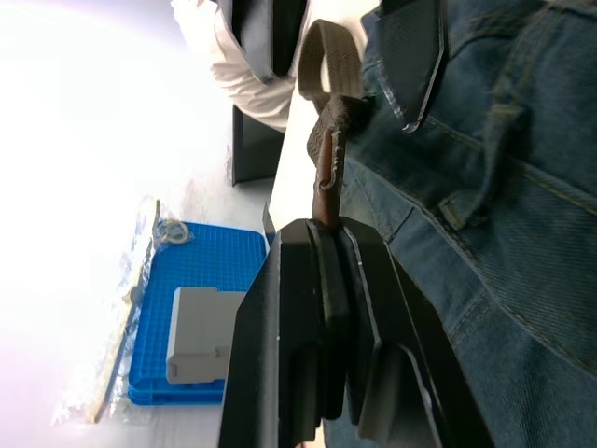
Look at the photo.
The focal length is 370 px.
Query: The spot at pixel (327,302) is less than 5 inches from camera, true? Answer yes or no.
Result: Yes
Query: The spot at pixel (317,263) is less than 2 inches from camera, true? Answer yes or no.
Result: No
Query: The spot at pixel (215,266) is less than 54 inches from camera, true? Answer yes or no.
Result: Yes
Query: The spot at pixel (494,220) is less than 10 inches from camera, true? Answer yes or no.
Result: Yes
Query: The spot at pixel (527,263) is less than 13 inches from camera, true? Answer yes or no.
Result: Yes
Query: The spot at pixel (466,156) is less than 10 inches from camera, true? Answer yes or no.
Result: Yes
